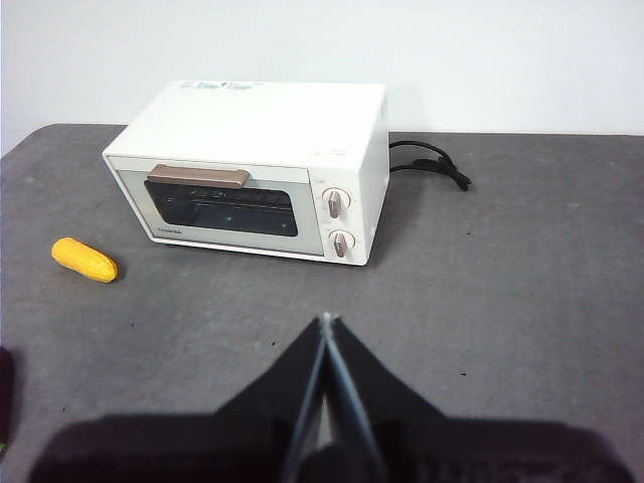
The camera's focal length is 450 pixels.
How wide is the yellow corn cob, so I know how far to open the claw? Answer in centimeters.
4.1
